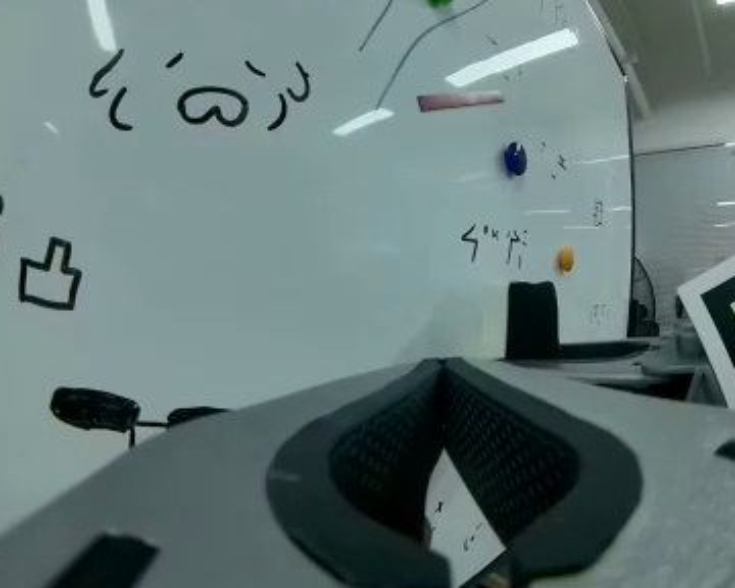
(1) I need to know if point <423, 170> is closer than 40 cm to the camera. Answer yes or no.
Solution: Yes
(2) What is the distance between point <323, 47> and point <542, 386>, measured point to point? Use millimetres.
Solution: About 178 mm
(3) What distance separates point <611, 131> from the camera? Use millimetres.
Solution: About 394 mm
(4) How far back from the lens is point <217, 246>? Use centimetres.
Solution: About 12.8 cm
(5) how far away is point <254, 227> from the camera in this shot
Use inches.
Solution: About 5.3 in
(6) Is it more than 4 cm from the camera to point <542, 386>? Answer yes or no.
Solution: Yes
